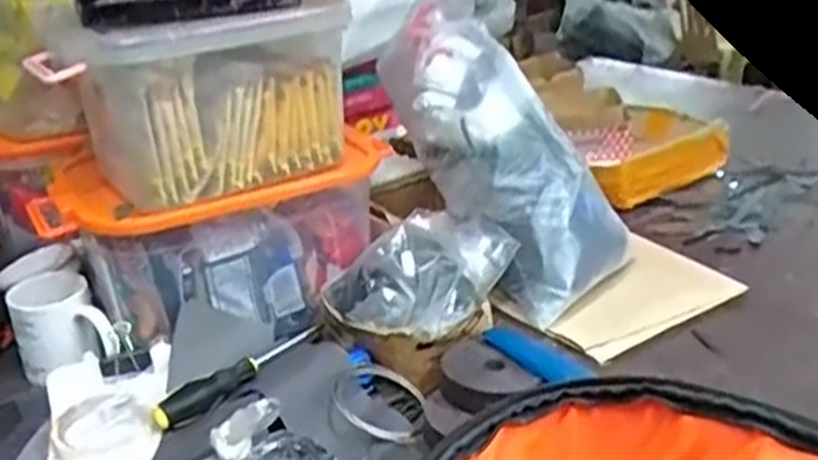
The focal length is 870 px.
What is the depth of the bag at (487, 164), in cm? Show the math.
Edge pixels: (411, 17), (588, 292)
Actual size across the view ~ 38.1 cm
Apparent size = sqrt((588 - 411)**2 + (292 - 17)**2) = 327 px
Distance from the camera = focal length * actual size / apparent size = 870 * 38.1 / 327 = 101.4 cm
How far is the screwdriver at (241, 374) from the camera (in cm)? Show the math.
Edge pixels: (151, 418), (321, 329)
Actual size across the view ~ 19.0 cm
Apparent size = sqrt((321 - 151)**2 + (418 - 329)**2) = 192 px
Distance from the camera = focal length * actual size / apparent size = 870 * 19.0 / 192 = 86.1 cm
